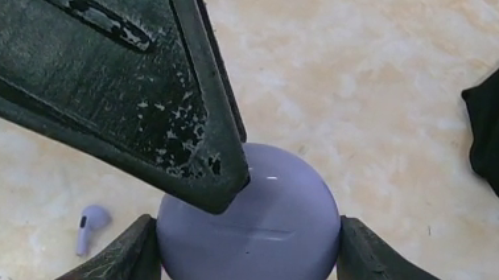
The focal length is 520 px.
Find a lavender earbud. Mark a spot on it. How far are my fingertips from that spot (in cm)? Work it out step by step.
Where the fingertips would meet: at (257, 227), depth ≈ 14.9 cm
Lavender earbud: at (95, 218), depth ≈ 32.7 cm
Forward = object depth − fingertip depth = 32.7 − 14.9 = 17.8 cm
Right of the fingertips ≈ -10.7 cm
Down from the fingertips ≈ 1.8 cm
Total distance = √(forward² + right² + down²) = √(17.8² + (-10.7)² + 1.8²) = 20.8 cm
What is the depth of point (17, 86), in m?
0.093
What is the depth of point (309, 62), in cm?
43.0
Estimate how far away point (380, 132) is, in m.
0.399
